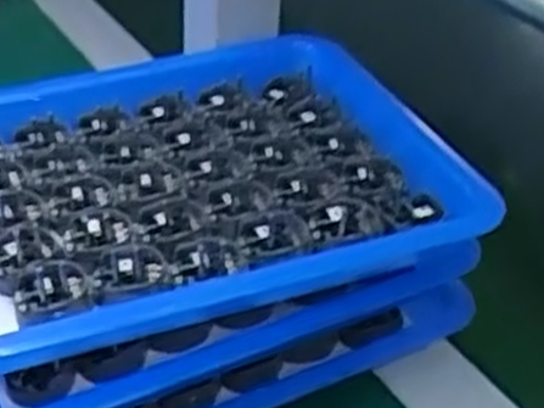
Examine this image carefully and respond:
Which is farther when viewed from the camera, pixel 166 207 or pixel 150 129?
pixel 150 129

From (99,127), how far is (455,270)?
0.562 ft

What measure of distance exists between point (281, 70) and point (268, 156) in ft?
0.22

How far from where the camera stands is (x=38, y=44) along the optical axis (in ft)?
2.34

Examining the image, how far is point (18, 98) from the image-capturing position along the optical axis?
0.44 m

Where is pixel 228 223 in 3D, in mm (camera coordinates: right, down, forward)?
(-17, 8, 381)

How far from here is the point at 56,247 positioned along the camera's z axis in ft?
1.20

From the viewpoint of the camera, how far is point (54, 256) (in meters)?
0.36

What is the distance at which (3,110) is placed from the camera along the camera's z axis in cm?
43.5

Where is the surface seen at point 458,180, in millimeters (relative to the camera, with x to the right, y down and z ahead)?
(73, -9, 389)

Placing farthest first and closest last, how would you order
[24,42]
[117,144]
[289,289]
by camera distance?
1. [24,42]
2. [117,144]
3. [289,289]

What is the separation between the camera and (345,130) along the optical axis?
0.43 m

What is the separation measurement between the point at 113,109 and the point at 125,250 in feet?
0.34

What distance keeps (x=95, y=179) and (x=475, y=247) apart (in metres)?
0.16

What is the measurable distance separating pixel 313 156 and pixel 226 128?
4.5 cm

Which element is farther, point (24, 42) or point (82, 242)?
point (24, 42)

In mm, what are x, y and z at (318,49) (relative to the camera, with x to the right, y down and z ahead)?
(22, -75, 473)

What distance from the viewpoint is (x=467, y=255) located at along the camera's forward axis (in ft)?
1.27

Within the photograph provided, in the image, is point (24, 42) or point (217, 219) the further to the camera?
point (24, 42)

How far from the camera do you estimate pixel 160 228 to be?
37.8cm

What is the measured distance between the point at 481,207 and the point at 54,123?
0.637ft

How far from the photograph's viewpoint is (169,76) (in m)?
0.46

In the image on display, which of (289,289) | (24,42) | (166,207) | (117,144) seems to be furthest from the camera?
(24,42)
